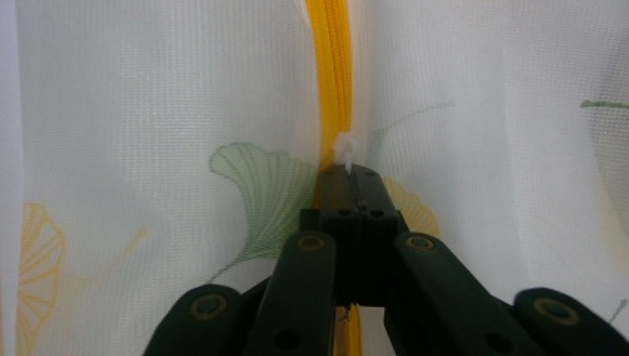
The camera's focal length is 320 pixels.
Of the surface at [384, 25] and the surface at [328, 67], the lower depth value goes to the surface at [328, 67].
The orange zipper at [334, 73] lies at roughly 99mm from the camera.
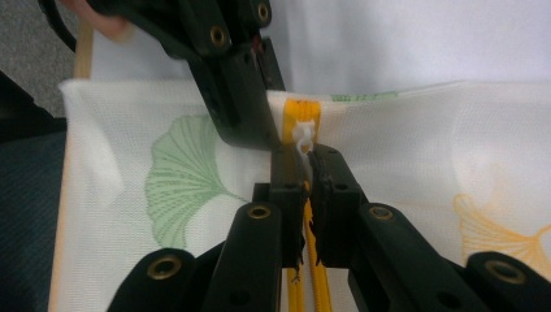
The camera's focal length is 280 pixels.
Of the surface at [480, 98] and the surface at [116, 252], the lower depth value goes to the surface at [116, 252].
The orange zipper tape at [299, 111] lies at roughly 102mm from the camera.
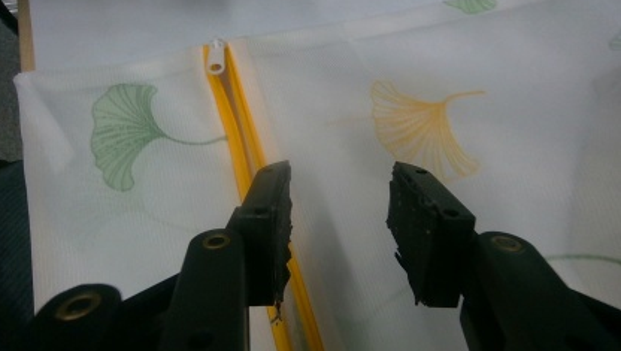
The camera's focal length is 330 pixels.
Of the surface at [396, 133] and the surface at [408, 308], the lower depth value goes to the surface at [408, 308].
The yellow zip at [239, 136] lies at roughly 155mm from the camera.
